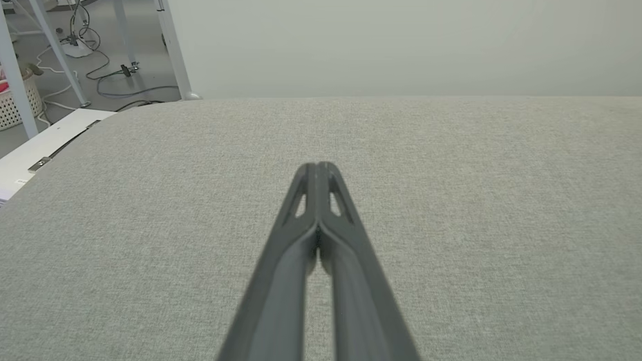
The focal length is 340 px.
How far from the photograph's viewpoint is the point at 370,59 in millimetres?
644

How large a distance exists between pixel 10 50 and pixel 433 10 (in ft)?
3.477

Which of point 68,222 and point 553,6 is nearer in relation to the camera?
point 68,222

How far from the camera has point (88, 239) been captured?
0.277 meters

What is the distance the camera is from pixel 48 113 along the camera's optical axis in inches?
47.22

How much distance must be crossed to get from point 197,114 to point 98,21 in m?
2.364

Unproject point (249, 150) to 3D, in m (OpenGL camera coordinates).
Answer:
(-0.076, 0.033, -0.355)

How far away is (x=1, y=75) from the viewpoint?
113.8cm

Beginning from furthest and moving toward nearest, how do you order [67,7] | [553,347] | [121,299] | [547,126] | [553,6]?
[67,7] > [553,6] > [547,126] > [121,299] > [553,347]

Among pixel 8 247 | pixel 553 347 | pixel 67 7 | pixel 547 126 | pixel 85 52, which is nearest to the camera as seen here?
pixel 553 347

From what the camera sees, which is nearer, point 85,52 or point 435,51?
point 435,51

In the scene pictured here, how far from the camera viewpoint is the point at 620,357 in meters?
0.203

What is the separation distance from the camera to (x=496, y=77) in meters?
0.649

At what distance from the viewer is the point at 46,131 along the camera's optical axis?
2.563 feet

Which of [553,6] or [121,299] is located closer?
[121,299]

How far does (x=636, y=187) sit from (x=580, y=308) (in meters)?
0.153

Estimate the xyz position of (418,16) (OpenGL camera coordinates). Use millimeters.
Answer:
(175, 292, -583)

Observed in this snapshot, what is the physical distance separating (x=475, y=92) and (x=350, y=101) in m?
0.358

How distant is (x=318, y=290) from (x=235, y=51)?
56.8 cm

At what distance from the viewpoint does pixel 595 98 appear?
45.4 cm

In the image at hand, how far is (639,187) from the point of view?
299 mm

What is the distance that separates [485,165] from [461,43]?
1.269ft

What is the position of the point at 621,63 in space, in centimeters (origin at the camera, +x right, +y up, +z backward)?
(55.7, 21.5, -61.0)
